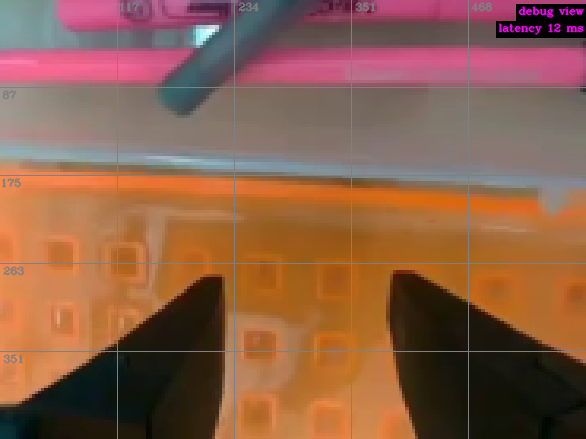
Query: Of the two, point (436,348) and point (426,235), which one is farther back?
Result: Point (426,235)
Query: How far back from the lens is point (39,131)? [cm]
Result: Around 13.3 cm
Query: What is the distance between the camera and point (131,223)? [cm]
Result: Around 13.6 cm
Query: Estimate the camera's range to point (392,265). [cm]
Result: Around 13.0 cm
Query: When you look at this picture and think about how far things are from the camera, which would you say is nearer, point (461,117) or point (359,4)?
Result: Point (359,4)
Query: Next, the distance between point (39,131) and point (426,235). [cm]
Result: Around 9.3 cm
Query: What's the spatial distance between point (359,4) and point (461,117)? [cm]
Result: Around 3.5 cm
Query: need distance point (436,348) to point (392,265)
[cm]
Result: Around 4.5 cm
